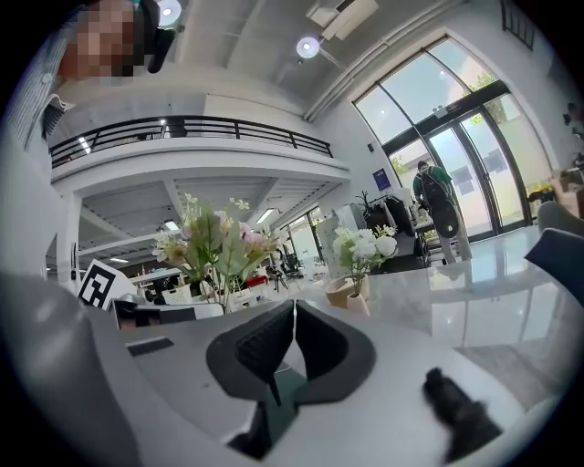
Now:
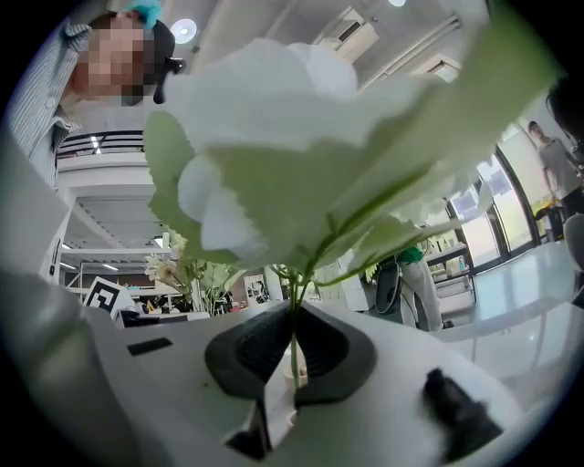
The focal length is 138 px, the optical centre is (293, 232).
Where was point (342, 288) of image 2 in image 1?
hidden
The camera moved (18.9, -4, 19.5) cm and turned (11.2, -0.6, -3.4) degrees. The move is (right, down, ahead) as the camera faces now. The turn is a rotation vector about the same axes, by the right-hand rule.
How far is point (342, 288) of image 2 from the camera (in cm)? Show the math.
Match in image 1: hidden, so can't triangulate
Depth by eye ~ 311.7 cm
